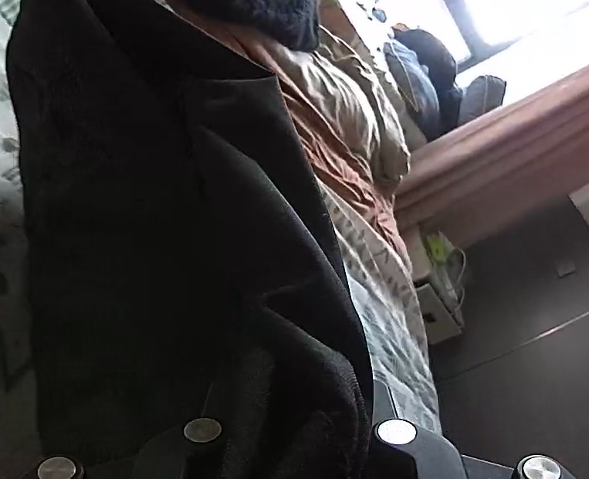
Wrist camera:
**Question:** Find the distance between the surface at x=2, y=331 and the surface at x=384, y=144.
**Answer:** 121cm

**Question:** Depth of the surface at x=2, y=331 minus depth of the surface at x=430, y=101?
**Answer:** -153cm

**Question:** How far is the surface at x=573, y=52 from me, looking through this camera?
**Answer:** 180cm

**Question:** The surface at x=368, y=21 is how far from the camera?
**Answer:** 185cm

